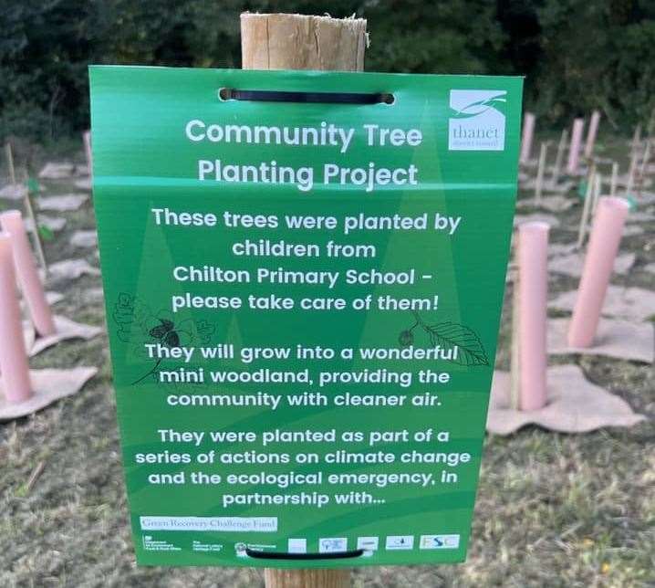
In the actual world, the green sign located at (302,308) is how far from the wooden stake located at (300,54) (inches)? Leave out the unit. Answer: 7.5
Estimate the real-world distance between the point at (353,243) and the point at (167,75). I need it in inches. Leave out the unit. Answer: 7.2
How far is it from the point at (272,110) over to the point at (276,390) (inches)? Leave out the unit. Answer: 8.7
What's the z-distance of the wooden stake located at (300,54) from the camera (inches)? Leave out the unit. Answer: 30.9
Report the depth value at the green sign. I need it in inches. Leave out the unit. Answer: 31.5
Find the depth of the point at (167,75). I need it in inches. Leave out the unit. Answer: 29.2
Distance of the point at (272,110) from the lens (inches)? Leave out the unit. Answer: 29.7
